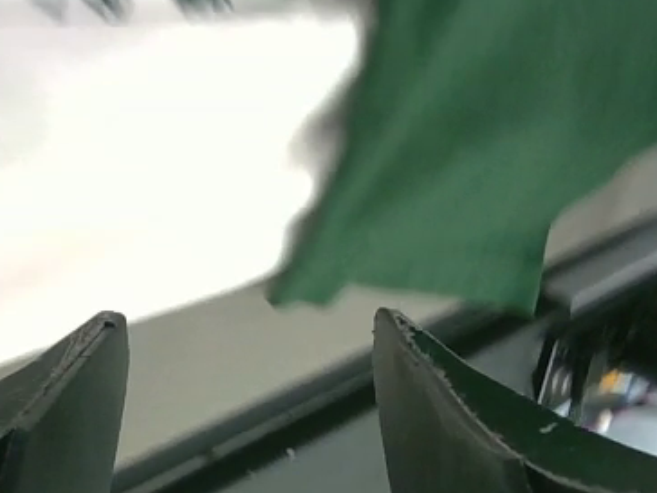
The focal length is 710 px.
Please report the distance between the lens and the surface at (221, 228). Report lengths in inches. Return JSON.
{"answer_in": 8.8}
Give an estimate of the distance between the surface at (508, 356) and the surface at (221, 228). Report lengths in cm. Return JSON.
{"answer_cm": 23.6}
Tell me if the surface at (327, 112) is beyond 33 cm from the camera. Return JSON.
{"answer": false}
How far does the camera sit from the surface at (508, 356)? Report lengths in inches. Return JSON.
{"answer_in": 16.0}
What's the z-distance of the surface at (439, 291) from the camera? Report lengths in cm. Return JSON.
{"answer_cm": 32.6}
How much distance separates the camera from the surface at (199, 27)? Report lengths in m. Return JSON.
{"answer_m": 0.184}
